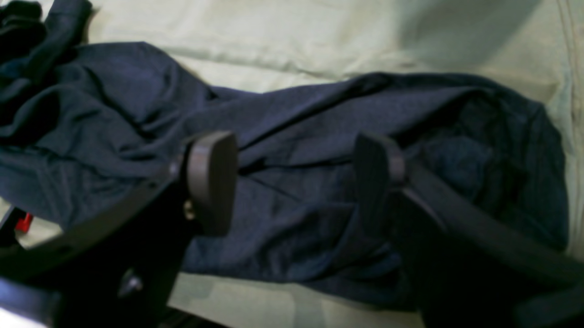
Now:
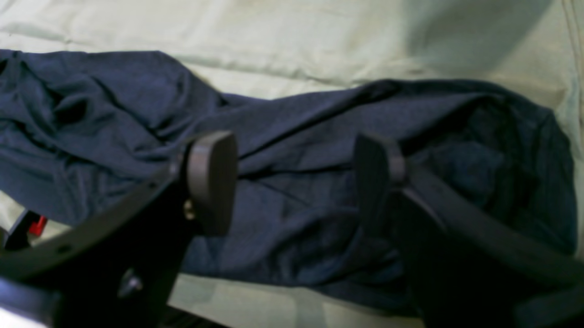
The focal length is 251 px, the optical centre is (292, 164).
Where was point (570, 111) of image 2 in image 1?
[562, 105]
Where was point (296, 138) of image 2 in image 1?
[287, 132]
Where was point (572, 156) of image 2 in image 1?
[563, 150]
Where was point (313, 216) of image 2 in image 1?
[304, 211]
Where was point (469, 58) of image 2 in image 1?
[461, 52]
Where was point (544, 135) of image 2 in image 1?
[535, 129]
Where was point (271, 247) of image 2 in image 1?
[261, 243]
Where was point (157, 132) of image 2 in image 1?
[142, 126]
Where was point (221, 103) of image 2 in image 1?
[210, 96]
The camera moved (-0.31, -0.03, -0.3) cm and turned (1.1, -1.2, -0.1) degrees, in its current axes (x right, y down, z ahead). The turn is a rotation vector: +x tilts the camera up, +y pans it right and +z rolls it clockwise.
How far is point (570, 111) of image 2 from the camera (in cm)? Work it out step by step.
In image 1: (562, 105)
Lens distortion: too large to triangulate
Estimated depth ≈ 16.8 cm
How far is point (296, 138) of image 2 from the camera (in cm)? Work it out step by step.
In image 1: (287, 132)
Lens distortion: small
With the camera's turn undone = (287, 132) rotated by (-1.1, 1.2, 0.1) degrees = (292, 137)
Disparity in x = 292 - 296 = -4 px, too small to triangulate
Estimated depth ≈ 19.1 cm
